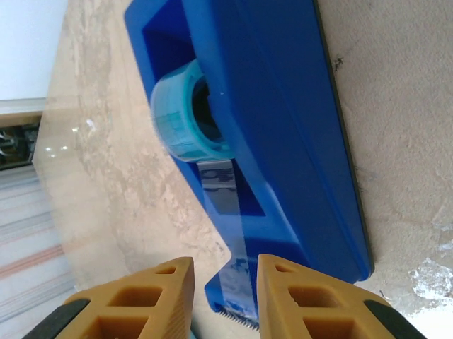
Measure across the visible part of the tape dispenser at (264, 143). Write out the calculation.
Real span: about 7.7 cm
Endpoints: (179, 168), (341, 122)
Span in the image = sqrt((341 - 179)^2 + (168 - 122)^2) = 168 px
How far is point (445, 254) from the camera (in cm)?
11.5
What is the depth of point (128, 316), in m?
0.059
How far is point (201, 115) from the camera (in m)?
0.098
